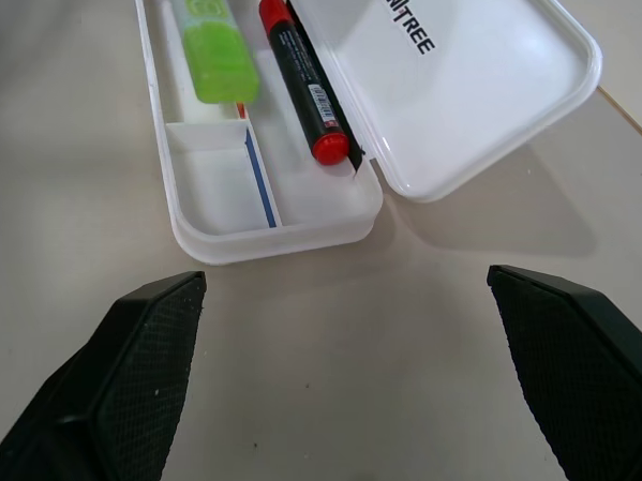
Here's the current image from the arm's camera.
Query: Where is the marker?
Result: In the open case
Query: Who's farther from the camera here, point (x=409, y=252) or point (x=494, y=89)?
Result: point (x=409, y=252)
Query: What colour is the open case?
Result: The open case is white.
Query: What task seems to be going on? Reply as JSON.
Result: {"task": "putting items into or taking items out of a case"}
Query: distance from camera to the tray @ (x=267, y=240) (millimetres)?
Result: 161
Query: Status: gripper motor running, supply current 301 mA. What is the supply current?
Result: The supply current is 301 mA.
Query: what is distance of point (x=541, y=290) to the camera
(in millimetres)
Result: 82
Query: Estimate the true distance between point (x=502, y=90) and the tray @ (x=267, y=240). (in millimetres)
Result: 102
